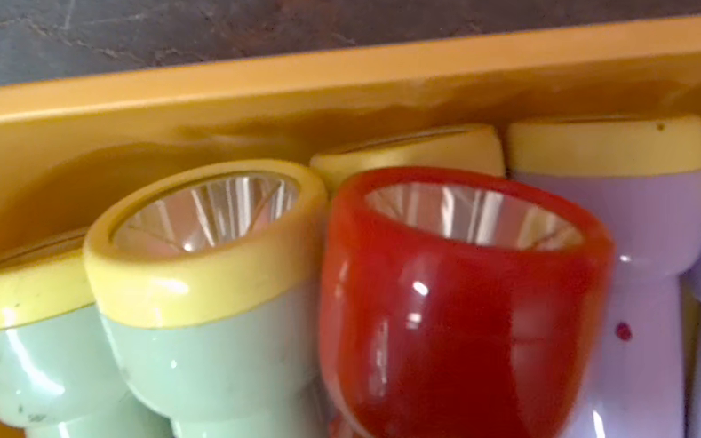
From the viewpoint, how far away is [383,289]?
8.3 cm

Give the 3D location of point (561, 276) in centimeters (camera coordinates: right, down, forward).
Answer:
(2.9, 0.7, 8.1)

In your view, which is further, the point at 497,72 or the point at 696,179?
the point at 696,179

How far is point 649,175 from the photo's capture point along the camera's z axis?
12.2cm

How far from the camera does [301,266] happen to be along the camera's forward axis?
10.7cm

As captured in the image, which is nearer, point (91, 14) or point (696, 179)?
point (696, 179)

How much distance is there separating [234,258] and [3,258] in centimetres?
7.8

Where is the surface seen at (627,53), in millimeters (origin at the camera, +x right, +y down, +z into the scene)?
(49, -27, 100)

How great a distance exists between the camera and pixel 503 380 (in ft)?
0.266

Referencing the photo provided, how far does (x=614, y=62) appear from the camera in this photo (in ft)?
0.336

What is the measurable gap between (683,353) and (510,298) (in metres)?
0.093

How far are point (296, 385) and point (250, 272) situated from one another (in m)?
0.025

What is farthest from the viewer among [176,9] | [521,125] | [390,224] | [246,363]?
[176,9]

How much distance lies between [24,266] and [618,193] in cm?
12.2

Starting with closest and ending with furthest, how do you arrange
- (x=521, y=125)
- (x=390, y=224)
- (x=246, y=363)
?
(x=390, y=224), (x=246, y=363), (x=521, y=125)

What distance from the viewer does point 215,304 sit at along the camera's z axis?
0.101 metres

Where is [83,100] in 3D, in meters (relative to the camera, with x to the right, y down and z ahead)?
(-0.044, -0.019, 0.103)

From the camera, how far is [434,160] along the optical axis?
4.91 inches

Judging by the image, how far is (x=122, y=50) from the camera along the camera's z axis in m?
0.167

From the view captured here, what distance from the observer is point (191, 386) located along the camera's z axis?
0.355 feet

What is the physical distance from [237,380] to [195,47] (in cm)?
9.5

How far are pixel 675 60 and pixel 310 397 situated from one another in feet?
0.301

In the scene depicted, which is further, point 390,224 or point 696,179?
point 696,179
